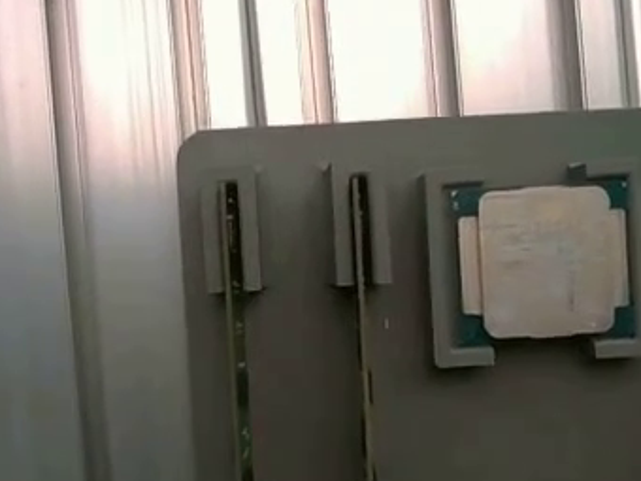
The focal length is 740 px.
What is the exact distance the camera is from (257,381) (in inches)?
8.85

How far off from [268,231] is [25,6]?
10.7cm

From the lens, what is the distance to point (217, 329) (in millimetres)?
226

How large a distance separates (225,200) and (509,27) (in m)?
0.112

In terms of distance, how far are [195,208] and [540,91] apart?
115 mm

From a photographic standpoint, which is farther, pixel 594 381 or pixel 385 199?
pixel 594 381

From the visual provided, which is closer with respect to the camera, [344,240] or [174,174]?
[344,240]

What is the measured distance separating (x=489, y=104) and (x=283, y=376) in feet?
0.352

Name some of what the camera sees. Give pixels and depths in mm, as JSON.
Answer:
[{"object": "grey plastic holder", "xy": [549, 459], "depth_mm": 230}]

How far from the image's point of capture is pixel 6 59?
234mm

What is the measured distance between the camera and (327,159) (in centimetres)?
23.0

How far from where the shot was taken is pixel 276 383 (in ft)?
0.738

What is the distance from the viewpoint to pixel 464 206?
21.9 centimetres

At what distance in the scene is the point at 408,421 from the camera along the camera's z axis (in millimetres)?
227

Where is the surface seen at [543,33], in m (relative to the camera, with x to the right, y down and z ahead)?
(0.071, -0.066, 0.245)

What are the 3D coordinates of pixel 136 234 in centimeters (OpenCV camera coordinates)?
(-5.8, -0.2, 23.3)

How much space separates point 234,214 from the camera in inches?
8.15
